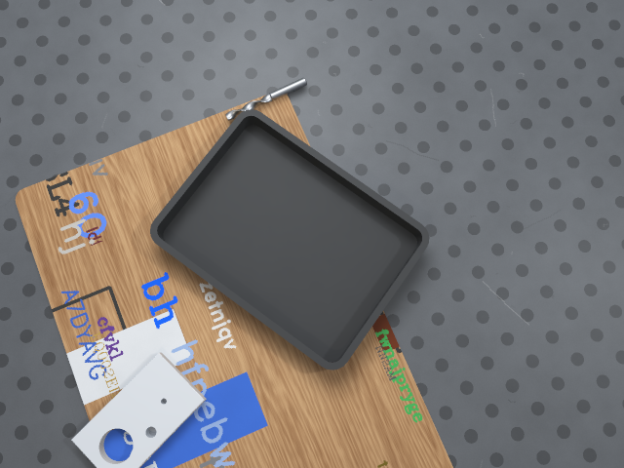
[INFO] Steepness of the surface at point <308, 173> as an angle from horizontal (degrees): 0 degrees
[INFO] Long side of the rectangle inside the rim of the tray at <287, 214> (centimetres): 17 cm
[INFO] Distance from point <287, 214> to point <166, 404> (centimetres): 17 cm
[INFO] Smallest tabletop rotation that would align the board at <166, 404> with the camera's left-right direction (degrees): 46 degrees
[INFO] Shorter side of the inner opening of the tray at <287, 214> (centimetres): 12 cm
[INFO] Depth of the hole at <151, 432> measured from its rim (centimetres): 1 cm
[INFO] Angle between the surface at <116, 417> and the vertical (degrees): 90 degrees
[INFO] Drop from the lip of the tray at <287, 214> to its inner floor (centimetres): 2 cm
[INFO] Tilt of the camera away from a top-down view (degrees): 11 degrees
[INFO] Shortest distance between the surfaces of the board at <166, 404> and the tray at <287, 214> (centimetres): 6 cm
